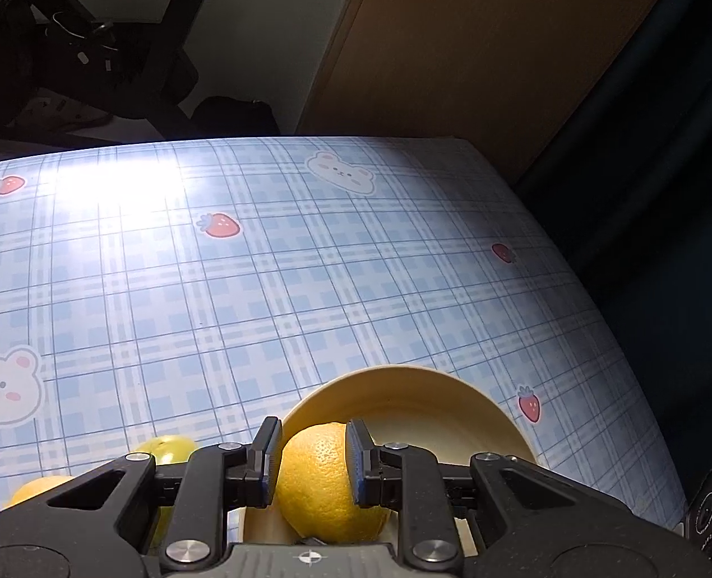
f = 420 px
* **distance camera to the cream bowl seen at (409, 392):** 24.1 cm.
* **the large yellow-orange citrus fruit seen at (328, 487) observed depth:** 13.0 cm.
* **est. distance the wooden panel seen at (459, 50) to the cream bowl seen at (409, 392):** 39.9 cm.
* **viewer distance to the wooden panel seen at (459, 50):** 42.3 cm.
